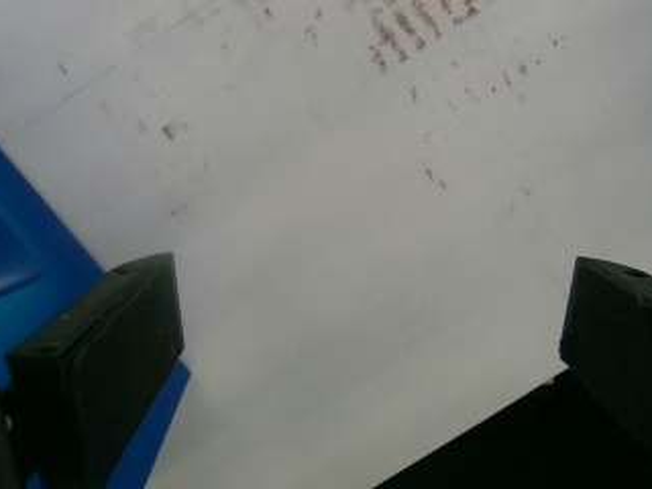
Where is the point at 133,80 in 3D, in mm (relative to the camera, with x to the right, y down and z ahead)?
(-103, -88, 237)

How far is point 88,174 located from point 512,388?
319 millimetres

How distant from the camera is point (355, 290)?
0.925ft

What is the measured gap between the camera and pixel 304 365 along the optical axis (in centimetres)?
28.9

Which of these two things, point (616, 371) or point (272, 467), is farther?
point (272, 467)

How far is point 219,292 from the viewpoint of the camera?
26.8 centimetres

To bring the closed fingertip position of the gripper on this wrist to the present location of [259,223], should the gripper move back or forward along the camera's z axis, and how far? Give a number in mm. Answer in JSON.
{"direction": "forward", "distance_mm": 148}

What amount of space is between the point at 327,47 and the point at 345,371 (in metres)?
0.201

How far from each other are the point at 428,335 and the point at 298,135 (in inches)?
6.25

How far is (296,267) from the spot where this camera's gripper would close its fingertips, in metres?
0.161

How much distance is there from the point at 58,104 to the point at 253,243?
0.128 meters

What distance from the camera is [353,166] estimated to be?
0.260m

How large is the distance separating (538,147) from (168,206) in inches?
8.91

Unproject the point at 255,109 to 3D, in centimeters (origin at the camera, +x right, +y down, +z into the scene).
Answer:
(-3.9, -7.5, 24.6)

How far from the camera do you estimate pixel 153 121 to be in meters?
0.242

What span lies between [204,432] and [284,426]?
0.171 ft

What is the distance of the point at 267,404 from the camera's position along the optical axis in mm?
291

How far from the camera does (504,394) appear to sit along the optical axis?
12.92 inches

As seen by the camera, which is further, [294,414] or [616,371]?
[294,414]

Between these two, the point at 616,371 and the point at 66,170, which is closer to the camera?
the point at 616,371

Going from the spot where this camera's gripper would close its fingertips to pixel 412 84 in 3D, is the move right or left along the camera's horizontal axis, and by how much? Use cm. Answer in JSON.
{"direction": "right", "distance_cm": 4.0}

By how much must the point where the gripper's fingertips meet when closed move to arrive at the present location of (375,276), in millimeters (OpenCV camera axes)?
(22, 12, 168)

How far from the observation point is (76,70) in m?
0.232

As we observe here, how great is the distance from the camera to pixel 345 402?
0.302 metres

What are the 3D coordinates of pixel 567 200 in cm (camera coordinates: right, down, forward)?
(15.9, -2.9, 28.9)
